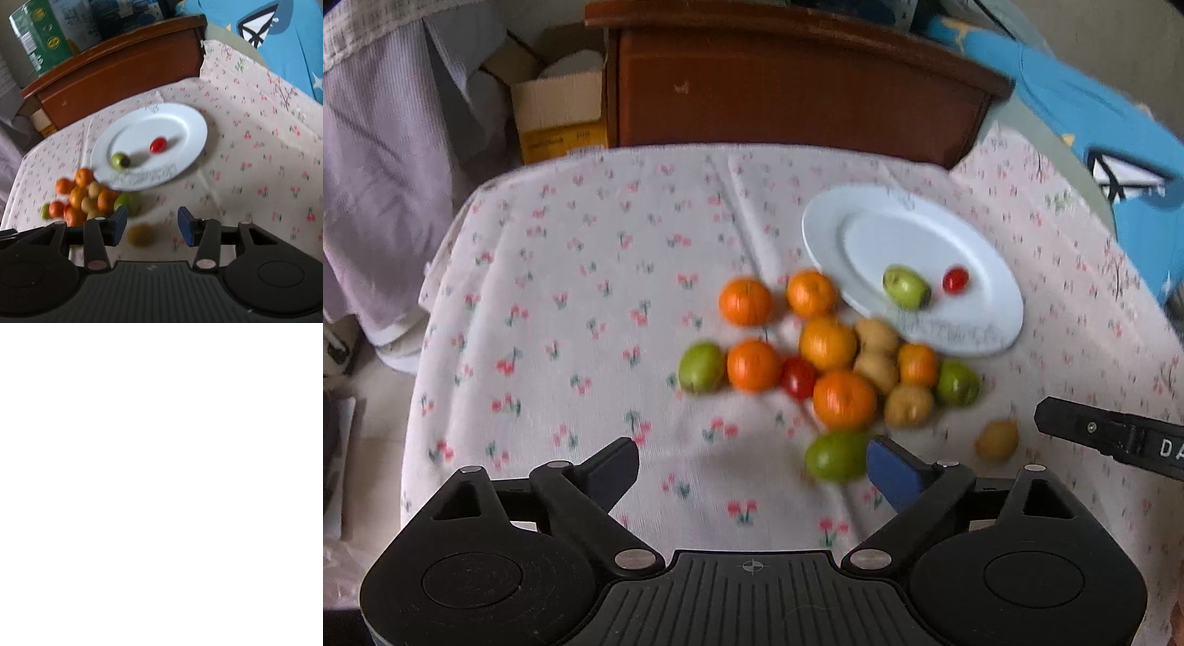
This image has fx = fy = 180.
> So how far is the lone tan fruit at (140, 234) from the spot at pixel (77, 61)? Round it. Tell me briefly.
That's roughly 38 centimeters.
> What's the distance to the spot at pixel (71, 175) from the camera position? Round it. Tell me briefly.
The depth is 32 centimeters.
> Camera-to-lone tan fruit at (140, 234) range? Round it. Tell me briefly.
18 centimeters or so.
